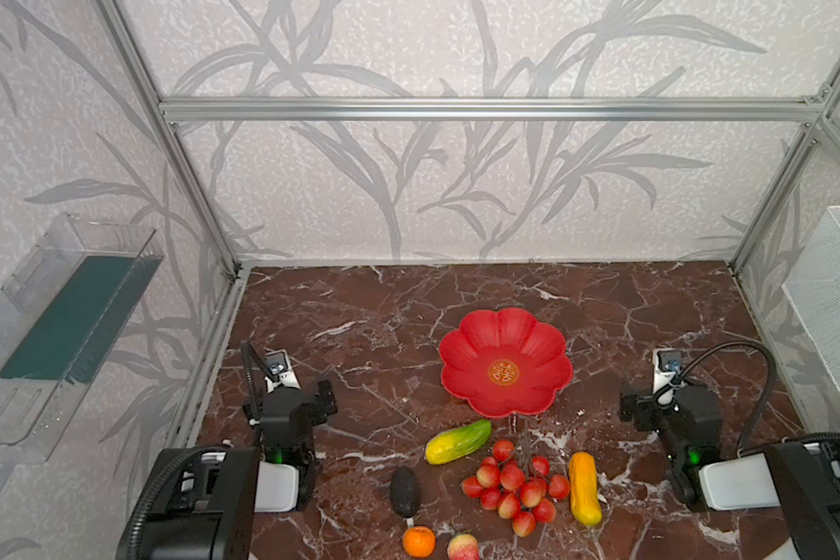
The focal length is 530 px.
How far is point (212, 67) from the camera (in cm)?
92.1
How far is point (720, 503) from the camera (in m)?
0.673
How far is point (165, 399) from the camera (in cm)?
102.3
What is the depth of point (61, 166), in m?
0.763
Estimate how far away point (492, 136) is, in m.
1.033
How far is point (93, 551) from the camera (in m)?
0.824
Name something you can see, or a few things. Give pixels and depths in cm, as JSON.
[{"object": "aluminium frame crossbar", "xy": [762, 109], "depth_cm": 96.1}]
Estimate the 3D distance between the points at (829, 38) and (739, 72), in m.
0.139
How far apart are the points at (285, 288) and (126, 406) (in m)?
0.396
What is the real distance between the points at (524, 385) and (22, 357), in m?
0.768
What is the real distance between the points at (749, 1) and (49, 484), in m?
1.272
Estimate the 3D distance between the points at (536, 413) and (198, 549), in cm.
64.8
